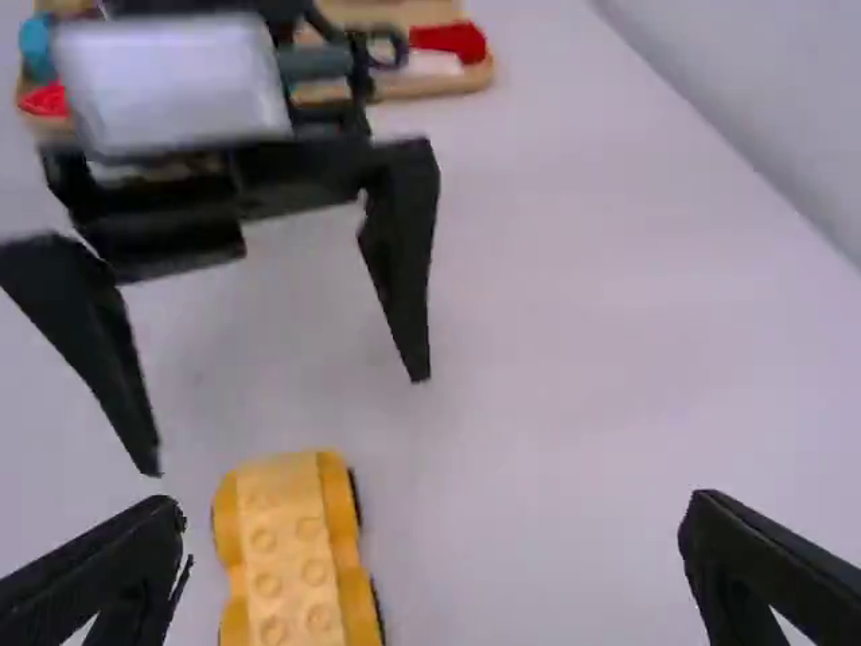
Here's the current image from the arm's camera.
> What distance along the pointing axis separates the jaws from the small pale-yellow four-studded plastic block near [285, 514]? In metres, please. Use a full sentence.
Counting only the direction the gripper points, the small pale-yellow four-studded plastic block near [285, 514] is ahead of the jaw tips by 0.081 m.
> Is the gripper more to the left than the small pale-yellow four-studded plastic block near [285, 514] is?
No
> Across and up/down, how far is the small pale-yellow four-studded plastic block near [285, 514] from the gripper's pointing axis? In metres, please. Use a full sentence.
The alignment correction needed for the small pale-yellow four-studded plastic block near [285, 514] in the gripper's own frame is 0.058 m to the left and 0.080 m down.
